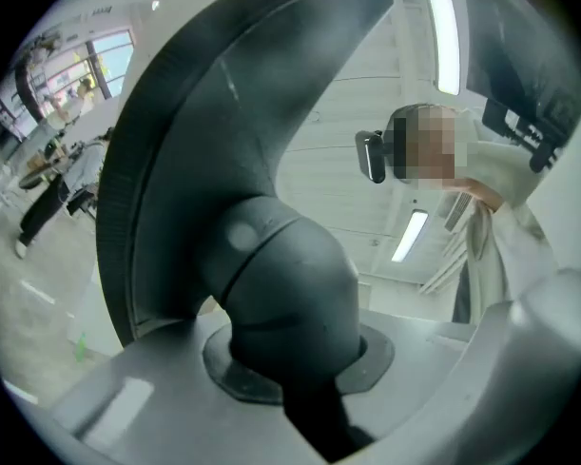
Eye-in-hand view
Relative to the camera, the surface at (351, 202) sits at a depth of 2.03 meters.
The vector from the surface at (314, 116) to the surface at (328, 151) has a length of 0.45 meters.
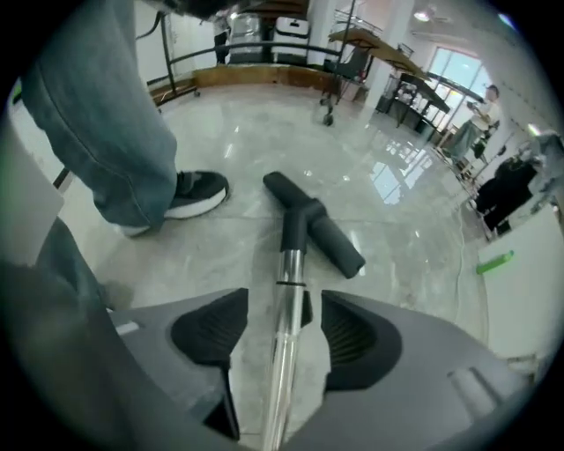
Relative to the camera, the surface at (355, 259) sits at a depth of 0.20 meters.
The vector from the surface at (196, 218) to the surface at (355, 259) has a length of 0.31 meters.
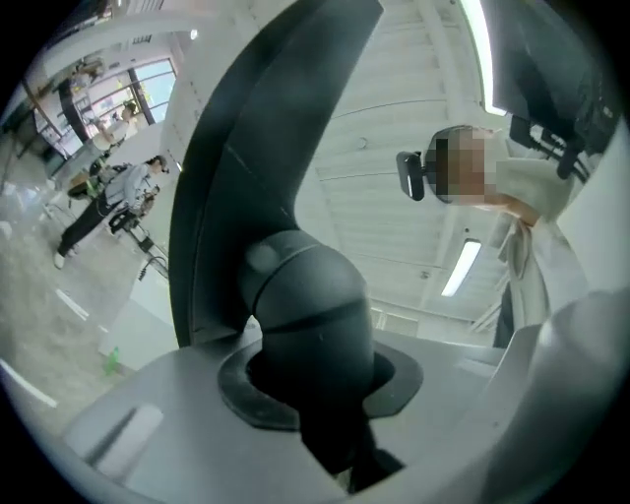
Relative to the camera, the surface at (353, 175) sits at a depth of 1.71 meters.
The vector from the surface at (326, 169) to the surface at (353, 175) has a length of 0.39 meters.
